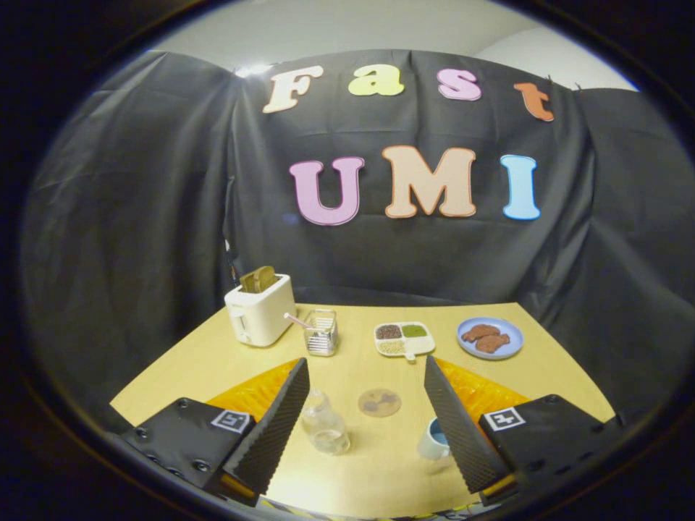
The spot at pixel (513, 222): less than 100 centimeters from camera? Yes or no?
yes
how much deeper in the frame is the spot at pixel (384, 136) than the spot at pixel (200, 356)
Close to 25.9 centimeters.
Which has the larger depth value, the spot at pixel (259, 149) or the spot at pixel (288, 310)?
The spot at pixel (259, 149), I'd say.
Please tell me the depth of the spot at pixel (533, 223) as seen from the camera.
About 72.9 centimeters from the camera.
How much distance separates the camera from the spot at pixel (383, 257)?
Around 87.0 centimeters.
